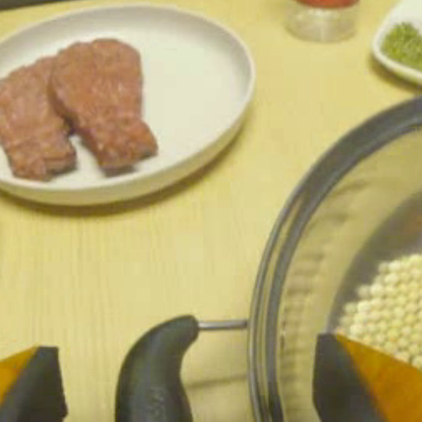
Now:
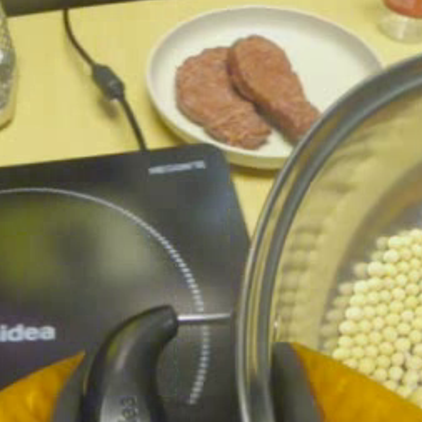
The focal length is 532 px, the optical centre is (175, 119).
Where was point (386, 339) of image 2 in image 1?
out of view
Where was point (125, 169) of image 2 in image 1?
out of view
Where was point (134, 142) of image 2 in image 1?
out of view
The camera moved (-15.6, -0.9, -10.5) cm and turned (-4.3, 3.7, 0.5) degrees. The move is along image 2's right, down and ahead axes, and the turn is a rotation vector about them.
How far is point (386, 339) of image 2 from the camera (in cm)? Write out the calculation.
Same point in image 1: out of view, so can't triangulate
Depth by eye ≈ 19.3 cm
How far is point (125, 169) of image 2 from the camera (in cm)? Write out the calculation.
Same point in image 1: out of view, so can't triangulate
Depth by eye ≈ 34.3 cm
